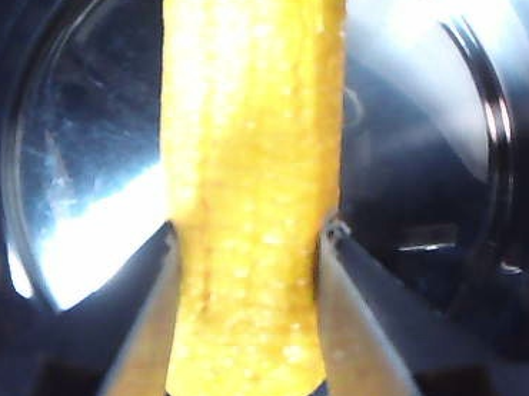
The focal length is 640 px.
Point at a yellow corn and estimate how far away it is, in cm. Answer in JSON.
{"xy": [252, 60], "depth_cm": 12.4}
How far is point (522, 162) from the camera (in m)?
0.18
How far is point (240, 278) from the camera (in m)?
0.13
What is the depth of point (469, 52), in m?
0.18
